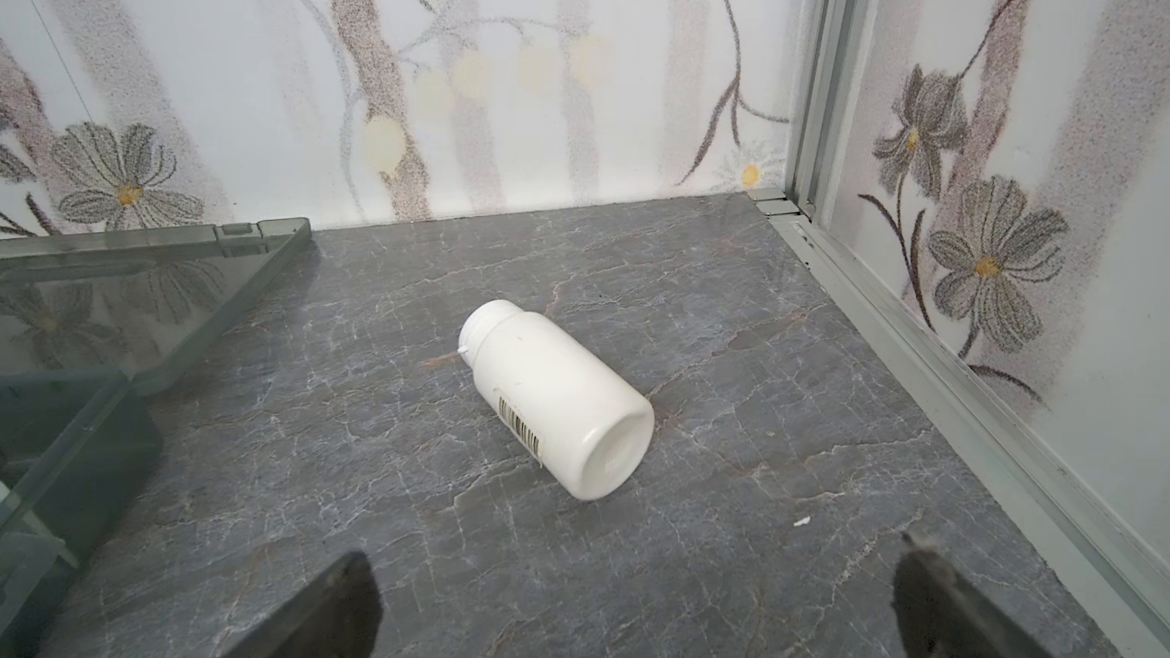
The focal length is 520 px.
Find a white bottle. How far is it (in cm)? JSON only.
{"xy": [571, 409], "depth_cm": 22.5}
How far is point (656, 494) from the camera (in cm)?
24.2
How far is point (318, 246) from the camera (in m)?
0.425
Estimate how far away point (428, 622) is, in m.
0.200
